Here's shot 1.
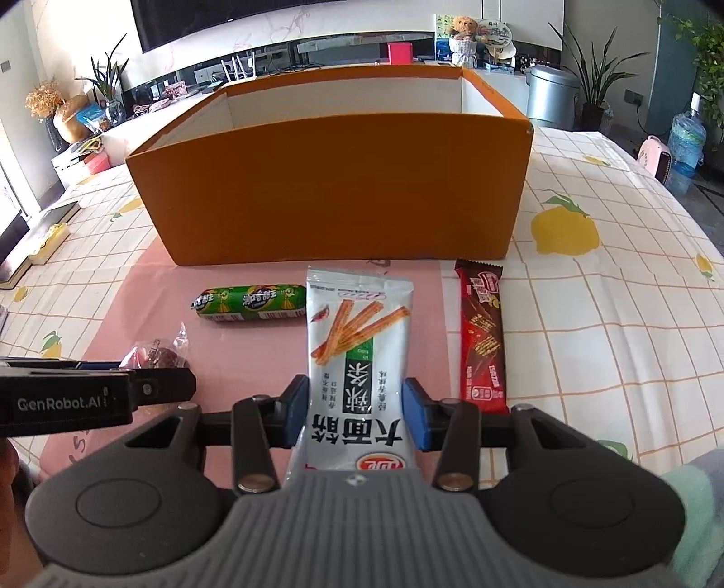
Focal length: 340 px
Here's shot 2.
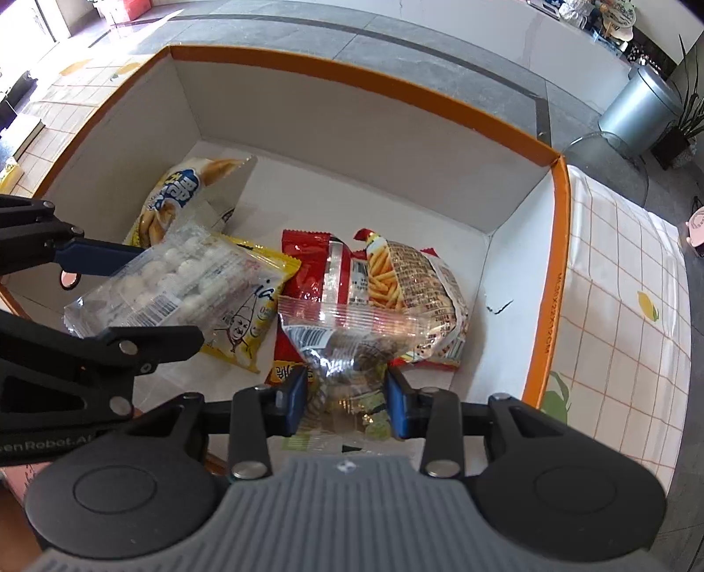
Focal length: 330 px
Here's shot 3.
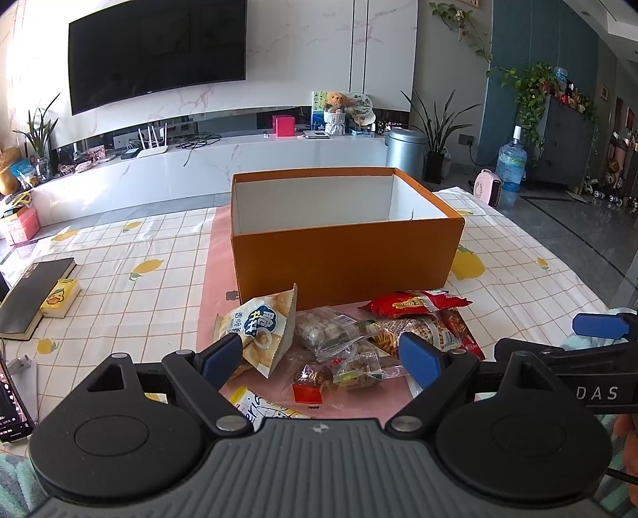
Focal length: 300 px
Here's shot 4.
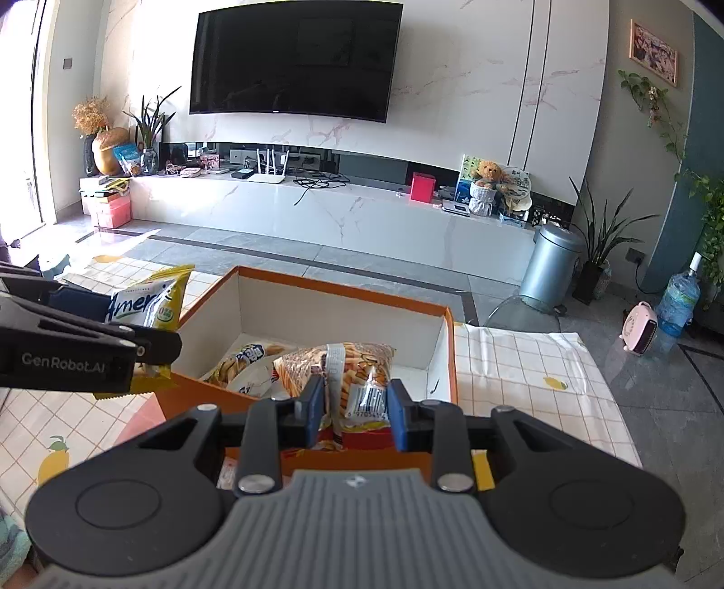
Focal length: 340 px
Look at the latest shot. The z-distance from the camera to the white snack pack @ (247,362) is 14.5 inches.
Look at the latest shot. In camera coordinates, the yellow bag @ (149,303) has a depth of 7.0 inches.
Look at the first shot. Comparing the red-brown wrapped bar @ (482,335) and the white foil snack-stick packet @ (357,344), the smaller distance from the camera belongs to the white foil snack-stick packet.
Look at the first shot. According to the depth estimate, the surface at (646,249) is 9.8 inches from the camera.
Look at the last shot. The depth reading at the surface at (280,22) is 50.9 inches.
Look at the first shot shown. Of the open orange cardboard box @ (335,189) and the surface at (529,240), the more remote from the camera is the surface at (529,240).
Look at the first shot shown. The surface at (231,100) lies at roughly 13.4 inches from the camera.
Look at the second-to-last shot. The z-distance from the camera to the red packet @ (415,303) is 11.0 inches.
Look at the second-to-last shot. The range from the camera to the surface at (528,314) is 14.2 inches.
